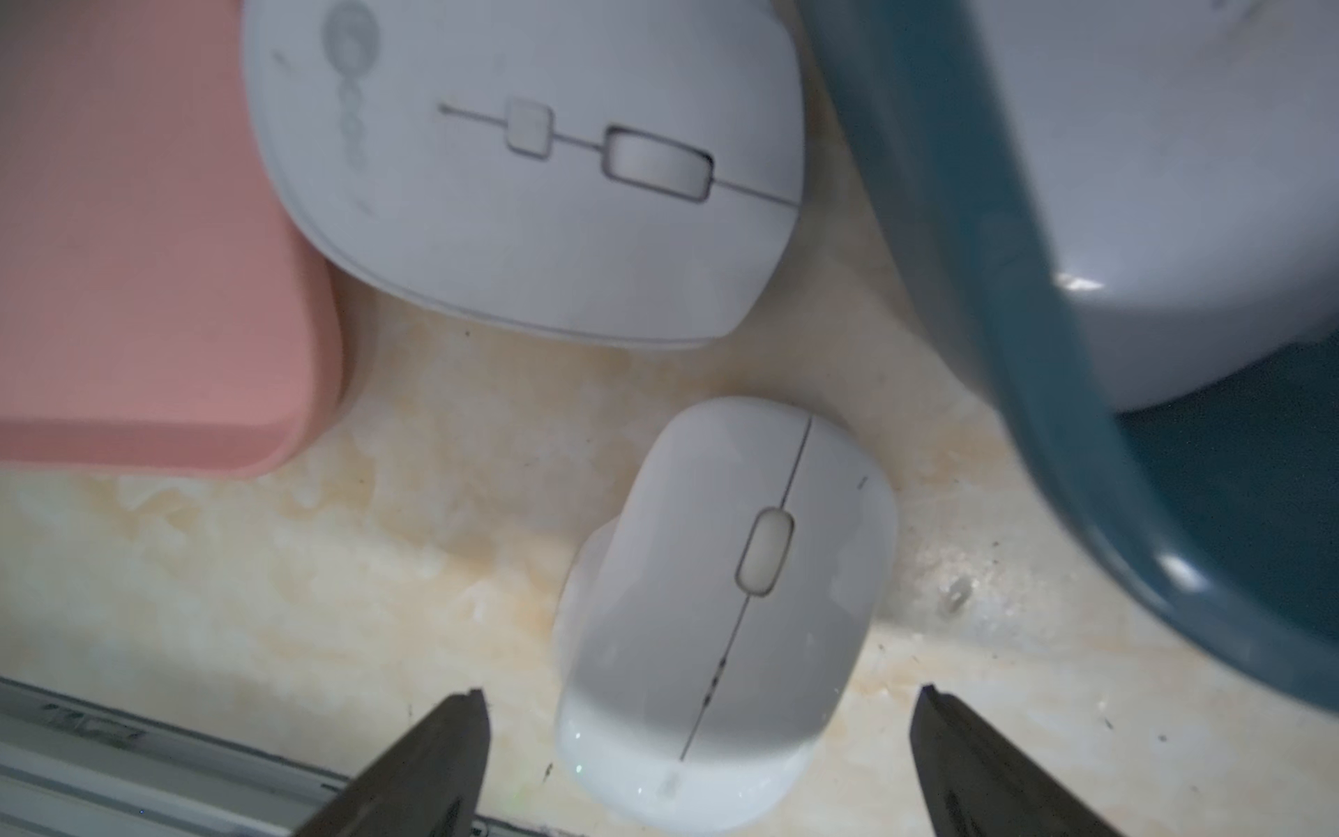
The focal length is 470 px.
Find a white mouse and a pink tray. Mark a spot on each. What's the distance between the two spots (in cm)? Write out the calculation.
White mouse: pixel (722, 591), depth: about 9.0 cm
Pink tray: pixel (169, 326), depth: about 11.3 cm
Gap across the image: about 14.2 cm
Depth gap = 11.3 - 9.0 = 2.3 cm
Straight-line distance = sqrt(gap across the image^2 + depth gap^2) = sqrt(14.2^2 + 2.3^2) = 14.4 cm
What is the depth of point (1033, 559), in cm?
10.2
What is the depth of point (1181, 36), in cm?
7.4
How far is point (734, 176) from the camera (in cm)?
7.3
